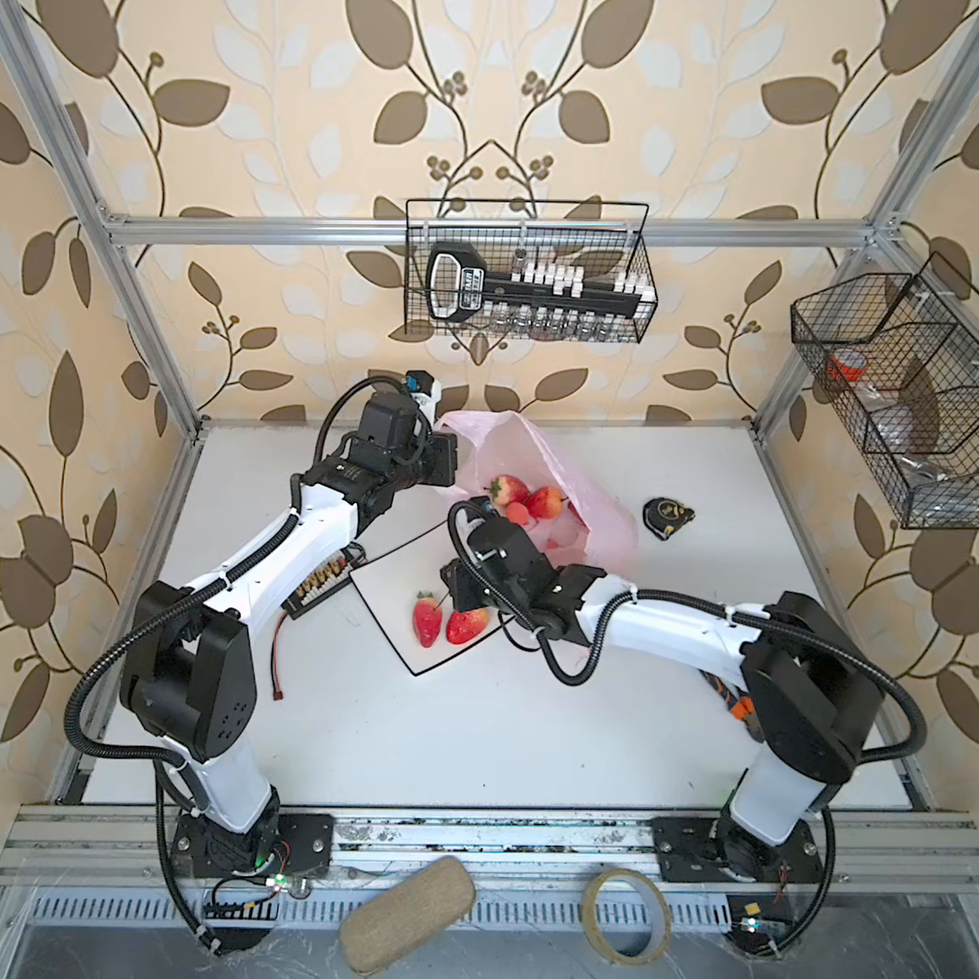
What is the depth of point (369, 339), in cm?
111.5
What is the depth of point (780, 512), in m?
1.091
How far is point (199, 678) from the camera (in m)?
0.461
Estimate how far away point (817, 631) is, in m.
0.484
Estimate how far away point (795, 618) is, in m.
0.484
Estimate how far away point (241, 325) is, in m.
1.097
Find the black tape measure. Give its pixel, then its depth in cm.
(663, 516), 104.5 cm
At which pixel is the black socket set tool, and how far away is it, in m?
(459, 281), 0.856 m
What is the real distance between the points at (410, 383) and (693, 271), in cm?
57.2
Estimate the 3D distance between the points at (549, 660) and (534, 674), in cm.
28.8
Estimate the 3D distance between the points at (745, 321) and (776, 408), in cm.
21.8
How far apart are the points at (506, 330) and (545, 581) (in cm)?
40.6
